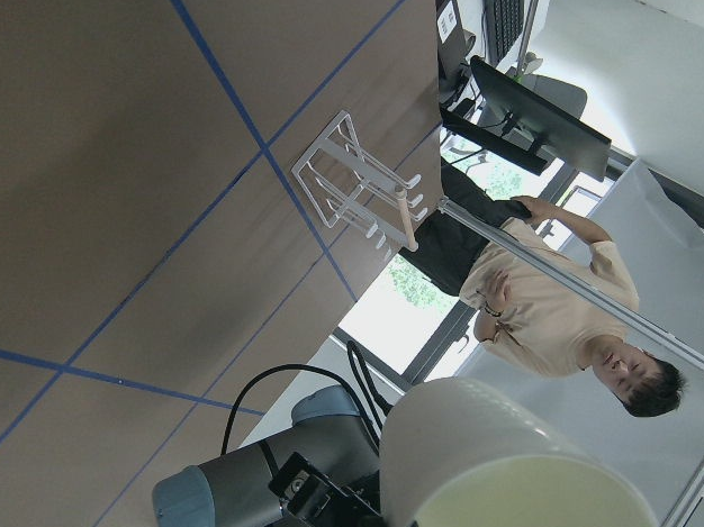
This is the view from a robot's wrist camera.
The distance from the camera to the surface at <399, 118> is 1031 mm.
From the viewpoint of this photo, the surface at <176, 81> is 559 mm away.
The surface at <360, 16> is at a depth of 744 mm.
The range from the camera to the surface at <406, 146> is 1135 mm.
